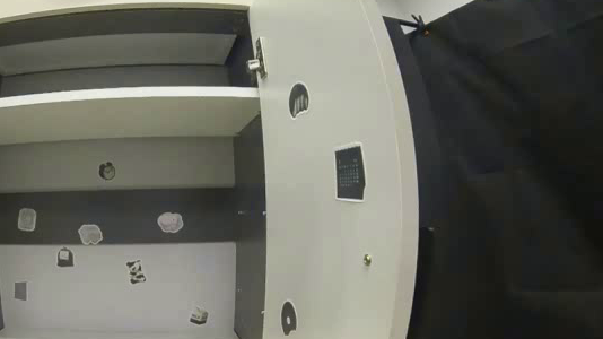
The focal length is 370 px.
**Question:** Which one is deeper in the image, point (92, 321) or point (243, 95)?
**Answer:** point (92, 321)

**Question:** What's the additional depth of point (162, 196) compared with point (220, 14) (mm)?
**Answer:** 127

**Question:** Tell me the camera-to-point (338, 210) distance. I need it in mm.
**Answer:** 215

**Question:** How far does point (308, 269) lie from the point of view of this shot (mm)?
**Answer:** 248

